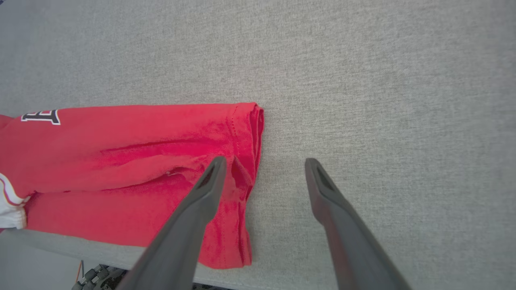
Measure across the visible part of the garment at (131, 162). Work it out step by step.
Actual size ~ 12.9 cm
Endpoints: (131, 106), (131, 245)
Apparent size = 245 - 106 = 139 px
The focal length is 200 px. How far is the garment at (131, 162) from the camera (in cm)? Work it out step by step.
Depth = focal length * actual size / apparent size = 200 * 12.9 / 139 = 18.6 cm
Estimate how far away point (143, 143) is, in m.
0.17
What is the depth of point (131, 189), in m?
0.18
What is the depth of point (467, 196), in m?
0.12
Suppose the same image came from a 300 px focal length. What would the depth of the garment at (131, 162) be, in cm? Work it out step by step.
Depth = focal length * actual size / apparent size = 300 * 12.9 / 139 = 27.8 cm
